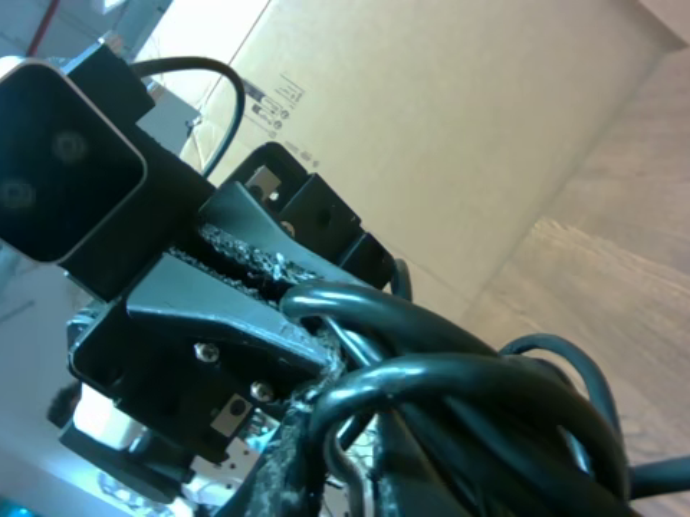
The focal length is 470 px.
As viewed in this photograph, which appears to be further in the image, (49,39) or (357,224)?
(49,39)

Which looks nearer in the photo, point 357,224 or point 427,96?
point 357,224

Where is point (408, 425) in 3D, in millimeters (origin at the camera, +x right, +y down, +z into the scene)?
(10, 27, 75)

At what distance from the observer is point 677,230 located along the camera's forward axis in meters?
0.575

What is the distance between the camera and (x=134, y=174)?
14.1 centimetres

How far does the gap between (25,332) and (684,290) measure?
4295 mm

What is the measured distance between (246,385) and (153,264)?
0.157 feet

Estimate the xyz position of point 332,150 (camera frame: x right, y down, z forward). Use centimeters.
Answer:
(-2.4, -21.5, 92.5)

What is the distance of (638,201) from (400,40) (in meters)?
0.511

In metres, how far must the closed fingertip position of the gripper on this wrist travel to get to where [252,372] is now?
0.049

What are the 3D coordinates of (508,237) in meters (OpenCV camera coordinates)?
(0.338, -0.043, 0.959)

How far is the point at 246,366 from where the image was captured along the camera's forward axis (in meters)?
0.135

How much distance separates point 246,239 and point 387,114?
0.839 m

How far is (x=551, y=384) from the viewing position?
6.9cm

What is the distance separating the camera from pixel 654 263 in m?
0.577

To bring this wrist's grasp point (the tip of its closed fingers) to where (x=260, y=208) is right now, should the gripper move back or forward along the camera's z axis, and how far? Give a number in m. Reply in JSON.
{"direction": "forward", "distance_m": 0.039}

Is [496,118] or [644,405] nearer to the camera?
[644,405]

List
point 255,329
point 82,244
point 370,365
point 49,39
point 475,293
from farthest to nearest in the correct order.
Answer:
1. point 49,39
2. point 475,293
3. point 82,244
4. point 255,329
5. point 370,365

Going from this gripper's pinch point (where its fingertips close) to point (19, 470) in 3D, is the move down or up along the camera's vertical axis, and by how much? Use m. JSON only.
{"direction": "down", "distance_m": 1.722}

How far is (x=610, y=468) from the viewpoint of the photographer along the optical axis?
73 millimetres

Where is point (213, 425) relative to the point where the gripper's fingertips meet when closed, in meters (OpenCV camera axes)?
(-0.045, 0.021, 0.059)

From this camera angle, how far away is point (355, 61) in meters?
0.894

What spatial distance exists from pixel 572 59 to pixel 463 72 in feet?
0.695

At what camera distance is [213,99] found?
0.921 meters

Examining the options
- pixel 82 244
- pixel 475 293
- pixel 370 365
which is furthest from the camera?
pixel 475 293

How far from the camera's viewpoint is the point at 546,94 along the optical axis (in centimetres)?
89.9

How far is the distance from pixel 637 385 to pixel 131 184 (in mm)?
543
